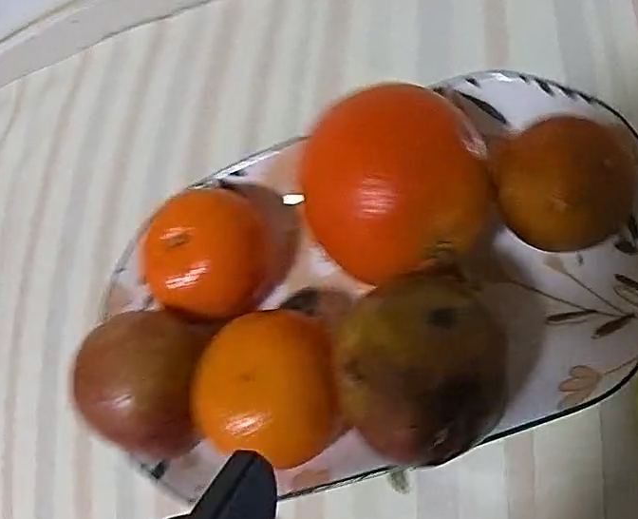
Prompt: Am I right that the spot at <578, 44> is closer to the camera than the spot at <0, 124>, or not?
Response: yes

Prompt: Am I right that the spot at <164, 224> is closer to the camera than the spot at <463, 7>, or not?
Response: yes

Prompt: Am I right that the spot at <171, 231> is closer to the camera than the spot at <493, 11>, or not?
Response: yes

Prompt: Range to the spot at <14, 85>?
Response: about 46.4 cm

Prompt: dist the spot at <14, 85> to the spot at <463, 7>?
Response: about 39.6 cm

